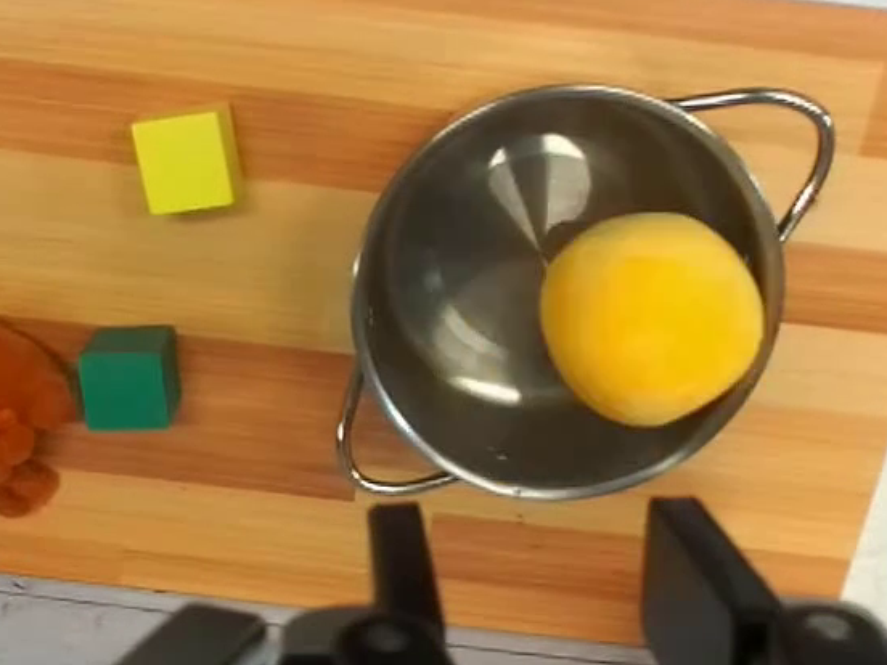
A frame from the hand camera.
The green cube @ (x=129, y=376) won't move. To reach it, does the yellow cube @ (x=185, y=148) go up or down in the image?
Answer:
down
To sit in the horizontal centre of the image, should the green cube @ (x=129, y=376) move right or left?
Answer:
right
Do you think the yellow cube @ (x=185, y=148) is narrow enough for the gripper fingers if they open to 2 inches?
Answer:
yes
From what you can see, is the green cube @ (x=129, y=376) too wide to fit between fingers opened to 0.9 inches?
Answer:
yes
